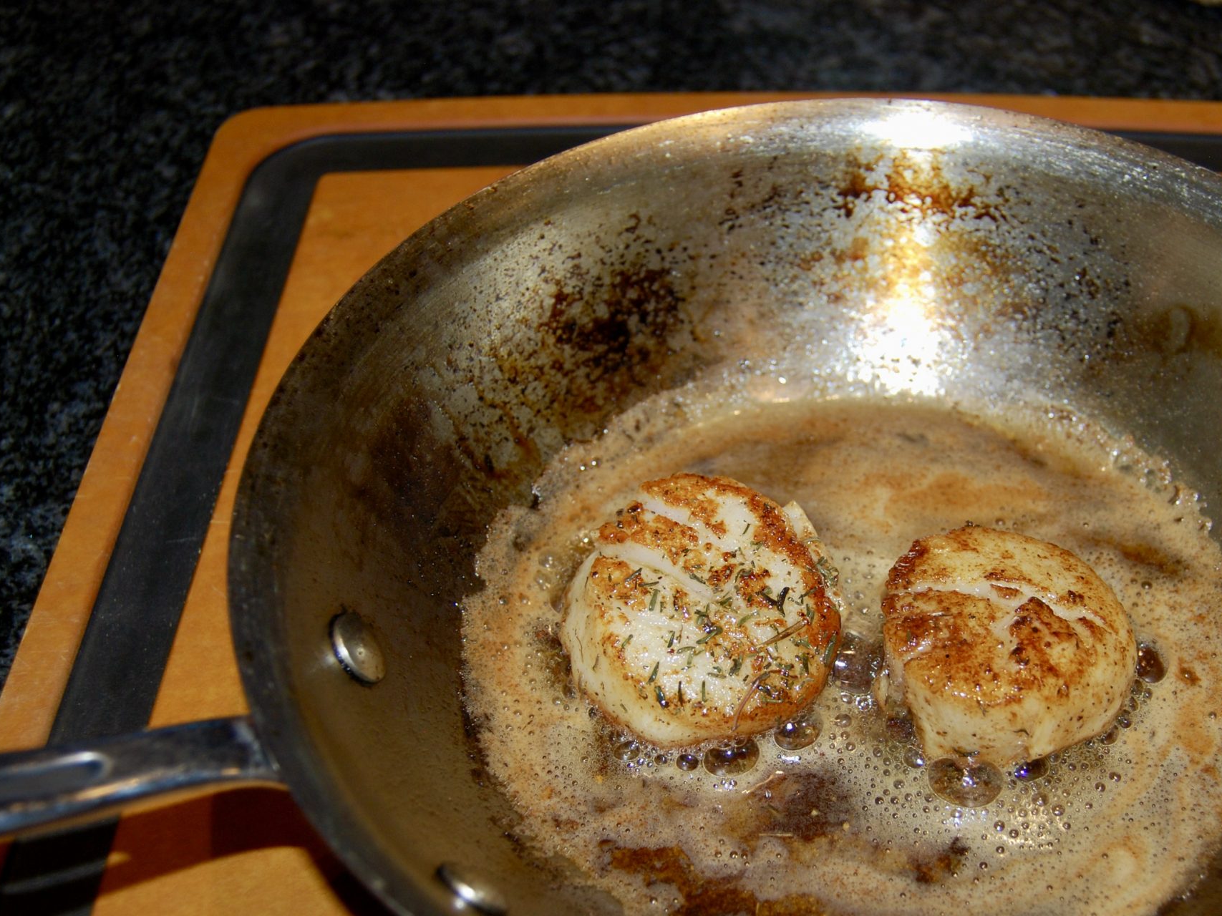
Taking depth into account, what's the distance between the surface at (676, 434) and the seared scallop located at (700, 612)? 5.1 cm.
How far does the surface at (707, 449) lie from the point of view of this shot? 26.4 cm.
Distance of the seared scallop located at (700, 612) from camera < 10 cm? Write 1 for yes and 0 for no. 0
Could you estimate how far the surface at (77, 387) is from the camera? 27.5 cm.
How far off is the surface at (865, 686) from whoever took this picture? 23.4 cm.
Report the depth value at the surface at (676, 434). 26.5 cm.
